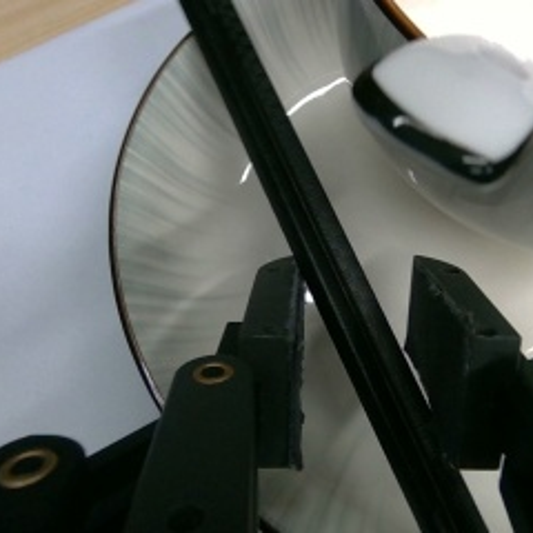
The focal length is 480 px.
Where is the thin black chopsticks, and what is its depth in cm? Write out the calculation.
Position in the image: (312, 223)
Edges: (308, 279), (356, 256)
Apparent size = sqrt((356 - 308)**2 + (279 - 256)**2) = 53 px
Actual size ~ 1.0 cm
Depth = focal length * actual size / apparent size = 480 * 1.0 / 53 = 9.1 cm
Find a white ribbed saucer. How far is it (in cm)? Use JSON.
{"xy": [178, 256], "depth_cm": 11.7}
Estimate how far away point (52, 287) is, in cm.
13.1
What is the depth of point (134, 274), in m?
0.10
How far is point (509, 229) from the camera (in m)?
0.09
